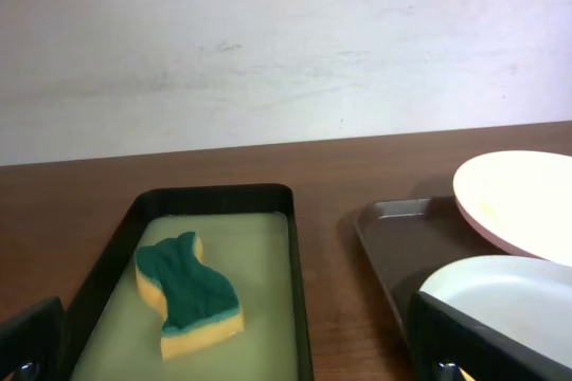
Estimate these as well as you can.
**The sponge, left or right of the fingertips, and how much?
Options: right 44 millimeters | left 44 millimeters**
left 44 millimeters

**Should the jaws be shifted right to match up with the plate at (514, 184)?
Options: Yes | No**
Yes

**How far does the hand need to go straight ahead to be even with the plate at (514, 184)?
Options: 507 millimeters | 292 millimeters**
292 millimeters

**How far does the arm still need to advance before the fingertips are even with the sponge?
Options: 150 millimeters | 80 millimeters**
150 millimeters

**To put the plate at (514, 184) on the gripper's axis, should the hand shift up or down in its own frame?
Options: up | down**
down

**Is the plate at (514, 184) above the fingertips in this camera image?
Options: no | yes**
yes

